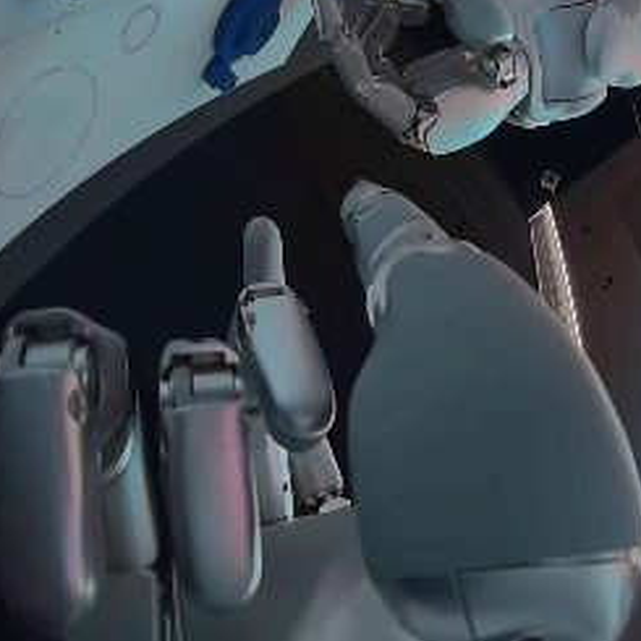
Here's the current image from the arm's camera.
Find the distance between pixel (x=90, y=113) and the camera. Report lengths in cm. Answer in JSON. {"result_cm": 15.3}
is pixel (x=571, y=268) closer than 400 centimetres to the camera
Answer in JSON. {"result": true}
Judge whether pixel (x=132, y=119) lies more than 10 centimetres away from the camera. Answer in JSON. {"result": true}
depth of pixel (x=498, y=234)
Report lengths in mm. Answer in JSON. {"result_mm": 2024}
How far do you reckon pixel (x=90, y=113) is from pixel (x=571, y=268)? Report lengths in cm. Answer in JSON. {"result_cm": 285.3}
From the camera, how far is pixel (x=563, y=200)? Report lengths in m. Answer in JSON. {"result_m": 2.528}
